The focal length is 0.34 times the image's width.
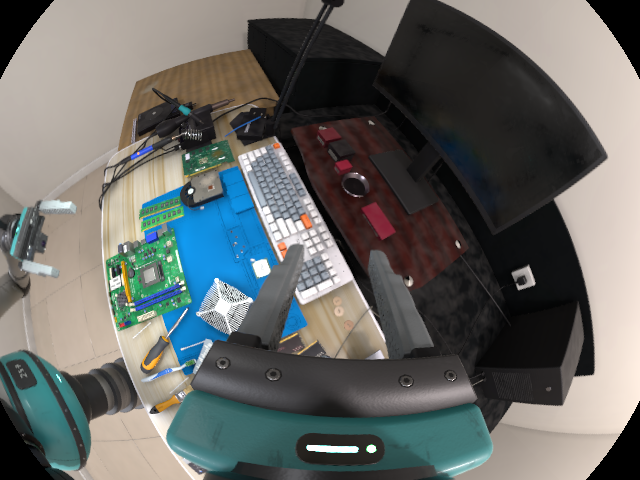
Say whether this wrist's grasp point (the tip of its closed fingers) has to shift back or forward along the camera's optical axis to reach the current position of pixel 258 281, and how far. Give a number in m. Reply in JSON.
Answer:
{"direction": "forward", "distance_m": 0.277}

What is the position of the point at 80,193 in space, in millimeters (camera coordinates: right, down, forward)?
(-2181, -423, 1047)

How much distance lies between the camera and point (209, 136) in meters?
0.546

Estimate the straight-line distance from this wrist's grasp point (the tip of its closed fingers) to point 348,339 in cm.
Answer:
34.2

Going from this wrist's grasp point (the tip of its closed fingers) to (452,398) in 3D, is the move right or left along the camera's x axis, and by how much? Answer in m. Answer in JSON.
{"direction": "right", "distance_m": 0.023}

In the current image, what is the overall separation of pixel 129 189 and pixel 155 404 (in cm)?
58.2

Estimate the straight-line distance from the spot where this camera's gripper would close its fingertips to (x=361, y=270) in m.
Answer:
0.451

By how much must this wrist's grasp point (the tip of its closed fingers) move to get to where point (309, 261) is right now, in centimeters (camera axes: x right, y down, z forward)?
(-3.5, 3.3, 29.1)

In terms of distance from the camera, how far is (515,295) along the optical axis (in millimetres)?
618

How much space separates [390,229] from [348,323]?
0.231 m

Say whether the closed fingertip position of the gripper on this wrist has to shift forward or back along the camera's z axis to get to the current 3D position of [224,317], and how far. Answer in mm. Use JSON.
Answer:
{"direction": "forward", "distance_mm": 185}

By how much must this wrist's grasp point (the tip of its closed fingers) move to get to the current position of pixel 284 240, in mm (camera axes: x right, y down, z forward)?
(-92, -12, 310)

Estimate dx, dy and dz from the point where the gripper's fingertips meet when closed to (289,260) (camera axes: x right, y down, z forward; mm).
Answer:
(-33, 0, -30)

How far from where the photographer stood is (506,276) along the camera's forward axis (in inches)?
25.53

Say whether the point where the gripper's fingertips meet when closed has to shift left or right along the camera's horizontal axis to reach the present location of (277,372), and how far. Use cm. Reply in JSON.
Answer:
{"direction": "left", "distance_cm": 2.5}

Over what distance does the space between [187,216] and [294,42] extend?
0.837 meters

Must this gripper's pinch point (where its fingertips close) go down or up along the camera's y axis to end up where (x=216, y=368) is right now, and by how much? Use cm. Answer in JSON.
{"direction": "down", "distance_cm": 2.3}

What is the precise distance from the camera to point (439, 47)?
0.877 ft

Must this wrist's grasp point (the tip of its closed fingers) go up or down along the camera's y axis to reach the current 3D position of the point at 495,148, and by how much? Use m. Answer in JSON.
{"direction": "up", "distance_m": 0.186}

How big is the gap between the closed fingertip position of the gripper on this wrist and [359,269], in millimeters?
449
